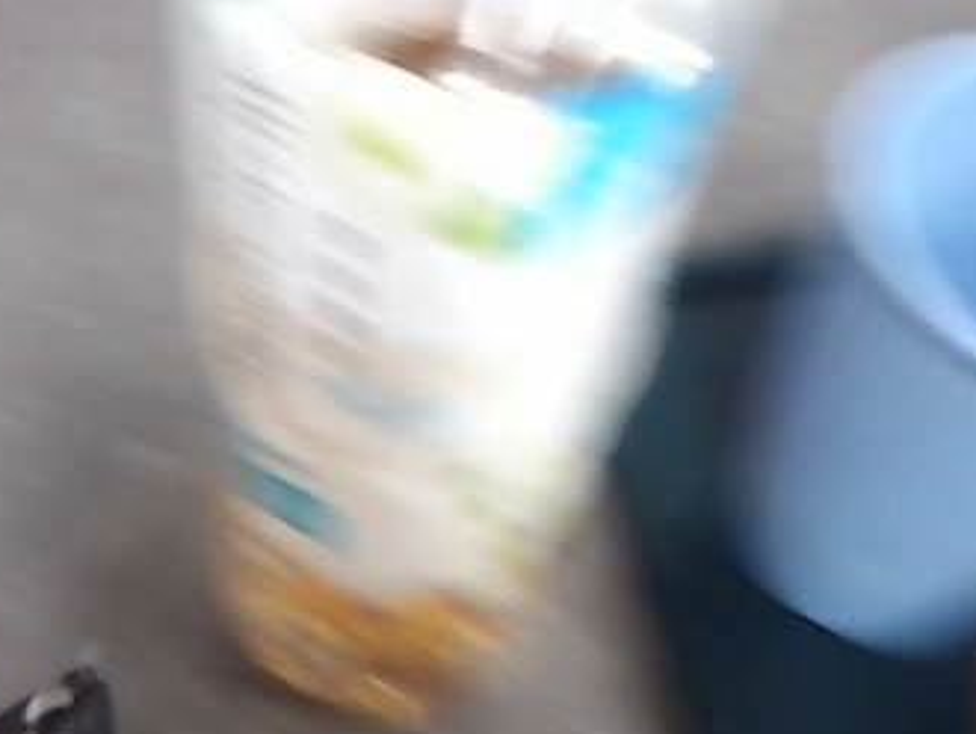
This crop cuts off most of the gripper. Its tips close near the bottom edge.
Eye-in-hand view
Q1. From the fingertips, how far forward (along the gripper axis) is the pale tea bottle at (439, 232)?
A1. Roughly 3.9 centimetres

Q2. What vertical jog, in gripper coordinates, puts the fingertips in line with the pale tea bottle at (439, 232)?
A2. Up: 3.4 centimetres

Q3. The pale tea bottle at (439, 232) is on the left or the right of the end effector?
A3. Left

